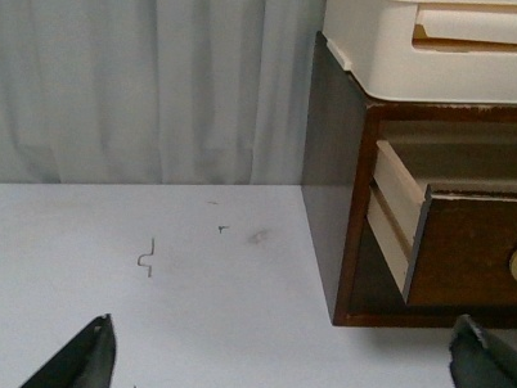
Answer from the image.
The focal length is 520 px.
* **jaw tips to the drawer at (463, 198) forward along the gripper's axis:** 163 mm
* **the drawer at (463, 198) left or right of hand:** right
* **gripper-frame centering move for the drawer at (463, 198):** right by 119 mm / down by 60 mm
